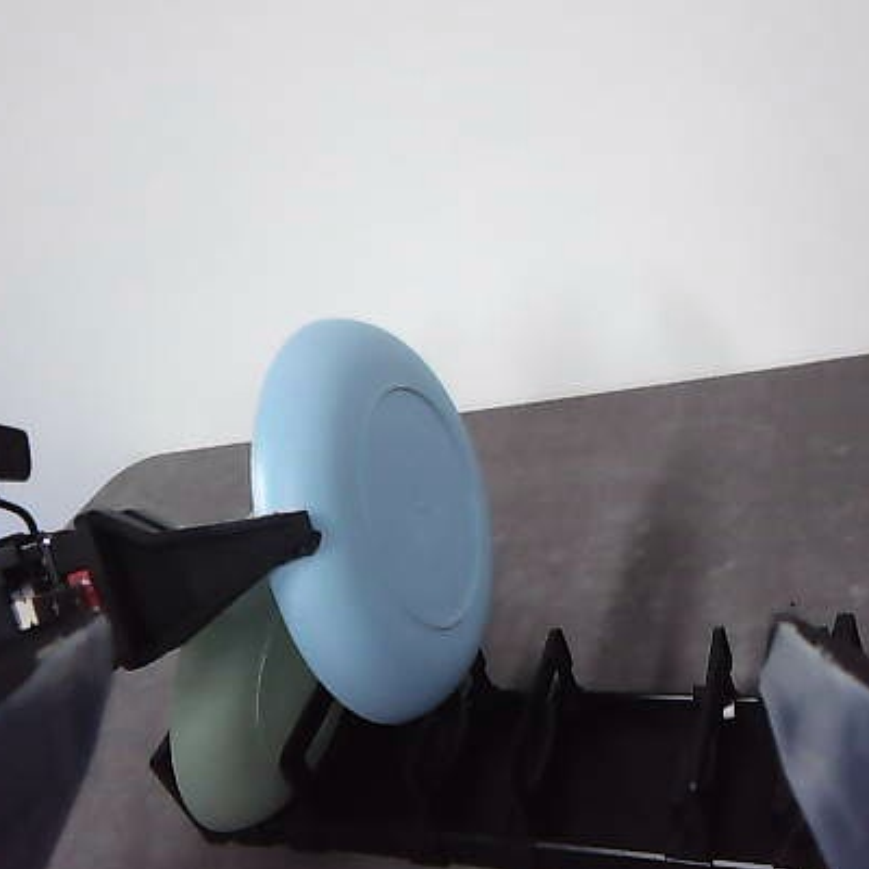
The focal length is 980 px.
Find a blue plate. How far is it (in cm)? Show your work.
Position in the image: (363, 444)
Opposite edges: (331, 319), (415, 715)
Apparent size = sqrt((415 - 331)**2 + (715 - 319)**2) = 405 px
Real size ~ 18.4 cm
Distance from the camera = focal length * real size / apparent size = 980 * 18.4 / 405 = 44.5 cm
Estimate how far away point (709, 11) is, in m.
0.712
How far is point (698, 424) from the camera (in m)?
0.821
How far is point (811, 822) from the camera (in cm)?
12.0
